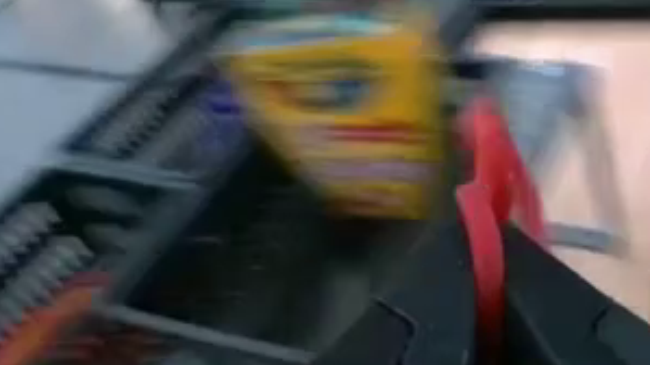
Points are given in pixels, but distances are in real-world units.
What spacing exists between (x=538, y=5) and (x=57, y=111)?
2863 millimetres

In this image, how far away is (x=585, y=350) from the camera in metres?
0.06

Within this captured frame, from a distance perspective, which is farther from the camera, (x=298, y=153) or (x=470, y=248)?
(x=298, y=153)

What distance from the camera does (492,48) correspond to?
2.142 feet

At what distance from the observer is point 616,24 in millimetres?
600

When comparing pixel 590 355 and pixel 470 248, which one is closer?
pixel 590 355

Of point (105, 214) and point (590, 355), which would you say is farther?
point (105, 214)

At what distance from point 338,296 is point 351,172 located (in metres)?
0.05

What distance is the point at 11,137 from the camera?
3150 mm

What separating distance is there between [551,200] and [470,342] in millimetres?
435

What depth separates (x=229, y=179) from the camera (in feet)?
1.02

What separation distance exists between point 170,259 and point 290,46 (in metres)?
0.10

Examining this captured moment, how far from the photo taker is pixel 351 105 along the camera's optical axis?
0.28 metres

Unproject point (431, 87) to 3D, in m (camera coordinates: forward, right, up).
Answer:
(0.268, 0.042, 0.037)

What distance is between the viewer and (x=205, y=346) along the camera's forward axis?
245mm

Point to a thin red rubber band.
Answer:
(490, 187)

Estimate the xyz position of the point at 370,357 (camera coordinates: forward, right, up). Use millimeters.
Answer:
(65, 4, -16)

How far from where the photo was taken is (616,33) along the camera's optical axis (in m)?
0.59
